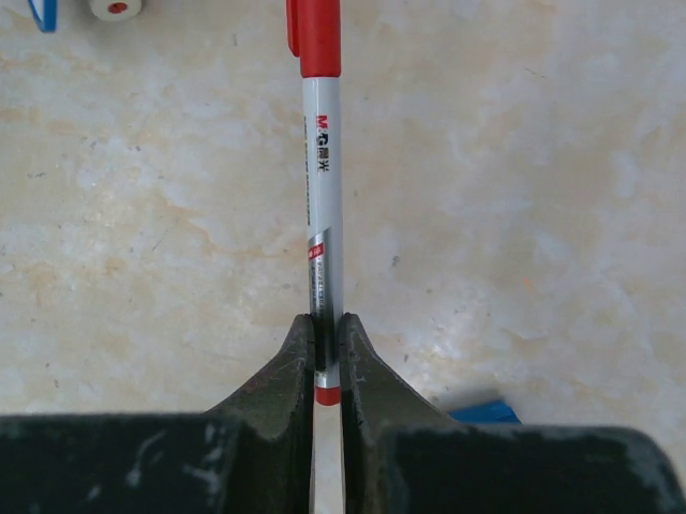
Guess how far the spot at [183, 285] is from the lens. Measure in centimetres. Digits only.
27.7
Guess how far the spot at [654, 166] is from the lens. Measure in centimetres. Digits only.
25.3
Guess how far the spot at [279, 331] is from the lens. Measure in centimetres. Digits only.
27.4
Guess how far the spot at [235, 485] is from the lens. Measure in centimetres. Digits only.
3.6
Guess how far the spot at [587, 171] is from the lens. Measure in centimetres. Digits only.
25.6
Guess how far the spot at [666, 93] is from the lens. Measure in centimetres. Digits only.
25.1
